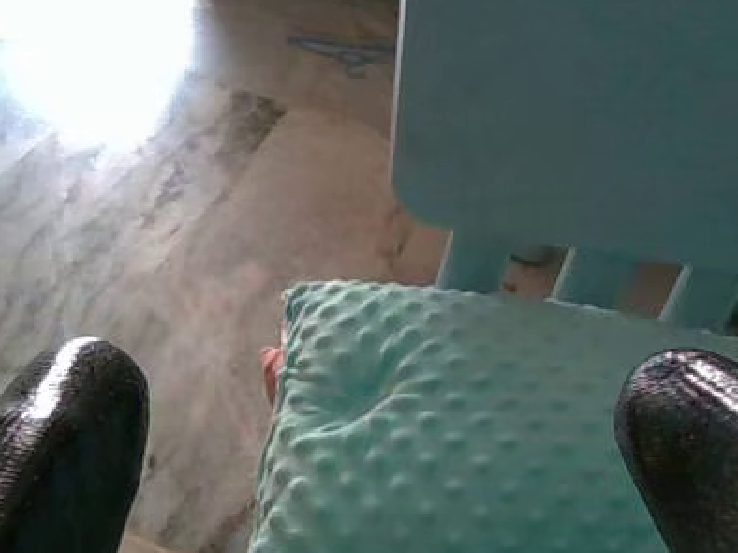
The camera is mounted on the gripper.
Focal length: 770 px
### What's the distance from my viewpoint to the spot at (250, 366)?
About 100.8 cm from the camera.

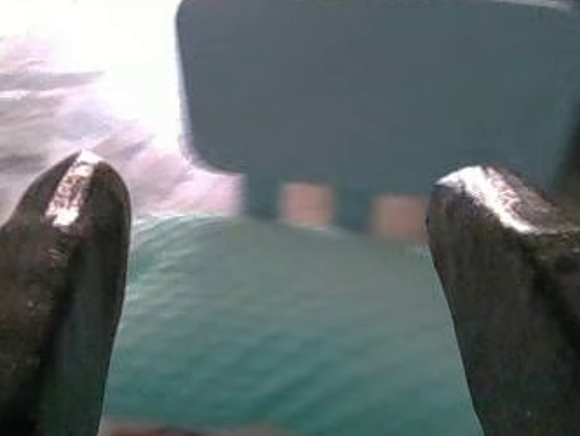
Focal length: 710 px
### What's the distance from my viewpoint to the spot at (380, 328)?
About 54.7 cm from the camera.

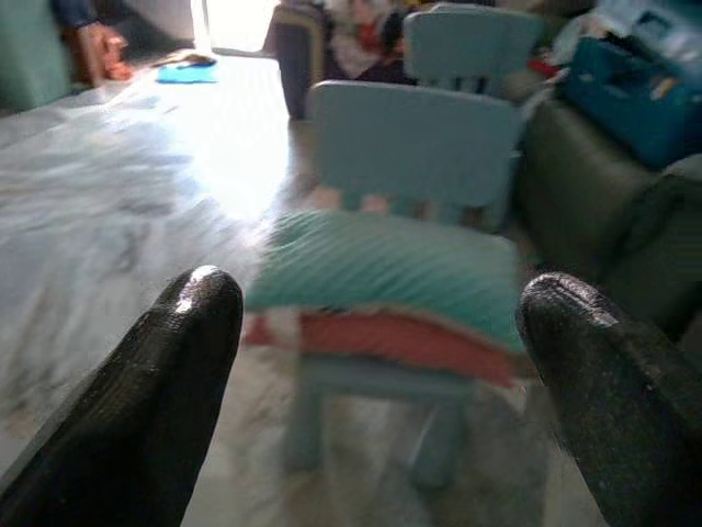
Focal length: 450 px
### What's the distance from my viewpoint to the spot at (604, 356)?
About 7.5 cm from the camera.

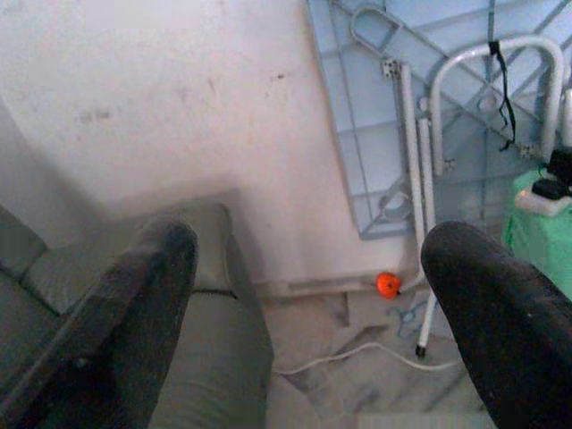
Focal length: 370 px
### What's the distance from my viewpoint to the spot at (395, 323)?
About 123.9 cm from the camera.

